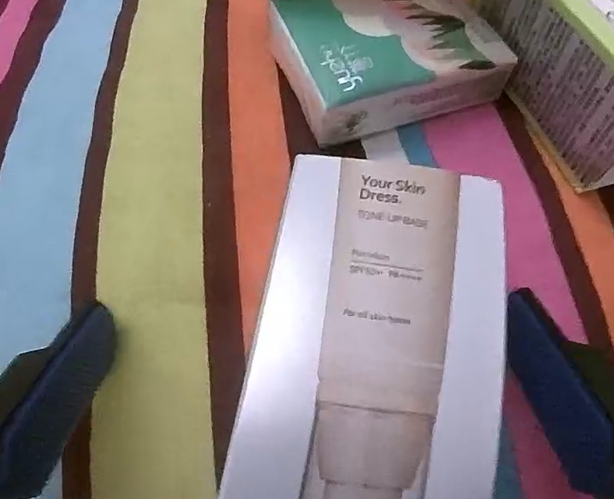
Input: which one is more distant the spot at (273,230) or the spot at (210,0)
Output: spot at (210,0)
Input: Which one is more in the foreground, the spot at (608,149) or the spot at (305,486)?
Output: spot at (305,486)
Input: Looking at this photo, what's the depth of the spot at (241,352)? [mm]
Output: 112
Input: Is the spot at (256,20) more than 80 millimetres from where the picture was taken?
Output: Yes.
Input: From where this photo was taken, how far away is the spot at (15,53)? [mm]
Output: 154
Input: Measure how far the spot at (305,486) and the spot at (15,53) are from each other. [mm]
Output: 182
